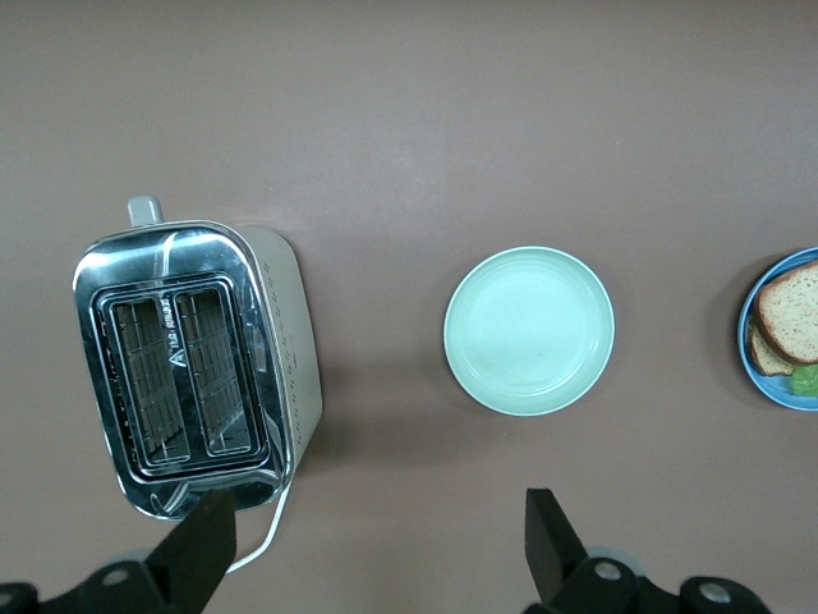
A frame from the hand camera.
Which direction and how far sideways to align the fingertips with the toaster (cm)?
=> 17.7 to the left
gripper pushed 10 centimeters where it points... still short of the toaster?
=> Yes
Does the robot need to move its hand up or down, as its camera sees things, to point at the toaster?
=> up
